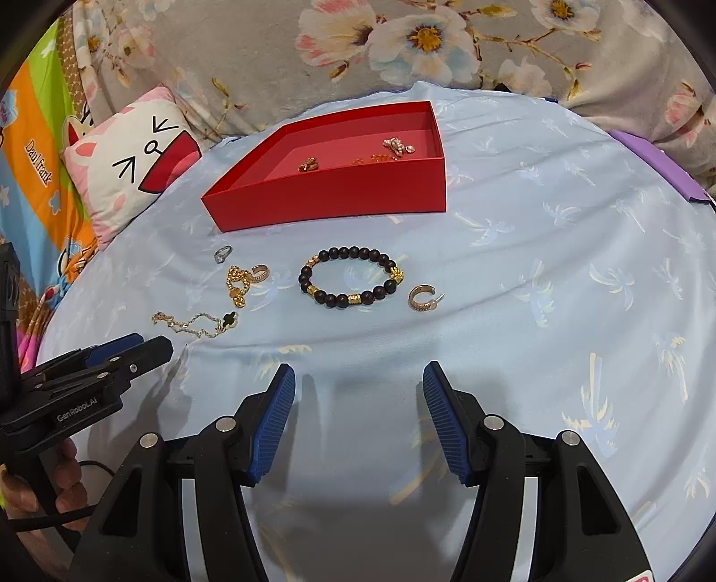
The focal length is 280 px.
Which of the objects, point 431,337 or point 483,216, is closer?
point 431,337

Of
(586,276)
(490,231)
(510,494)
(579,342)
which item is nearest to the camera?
(510,494)

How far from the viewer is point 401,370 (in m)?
0.137

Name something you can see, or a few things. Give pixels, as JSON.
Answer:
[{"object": "cartoon pillow", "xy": [134, 161]}, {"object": "gold hoop earring", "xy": [423, 298]}, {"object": "dark bead bracelet", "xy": [351, 278]}]

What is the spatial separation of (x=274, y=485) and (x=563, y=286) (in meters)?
0.203

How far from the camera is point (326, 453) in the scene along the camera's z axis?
11.7cm

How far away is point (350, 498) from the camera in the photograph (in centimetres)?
10.1

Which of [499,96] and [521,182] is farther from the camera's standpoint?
[499,96]

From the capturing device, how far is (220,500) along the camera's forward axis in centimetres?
4.5

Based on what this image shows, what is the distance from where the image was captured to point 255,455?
66 millimetres

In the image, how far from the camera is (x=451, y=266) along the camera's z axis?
0.177 m

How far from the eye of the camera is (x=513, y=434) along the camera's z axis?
0.067 meters

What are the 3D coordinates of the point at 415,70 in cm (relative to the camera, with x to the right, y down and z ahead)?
(11.6, -47.7, 41.8)

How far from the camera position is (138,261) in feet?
1.004

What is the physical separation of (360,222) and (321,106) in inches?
19.05

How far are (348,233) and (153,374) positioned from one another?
0.199 meters

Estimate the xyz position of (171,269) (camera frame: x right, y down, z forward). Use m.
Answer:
(-0.213, -0.036, 0.260)

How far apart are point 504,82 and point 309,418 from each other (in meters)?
0.672
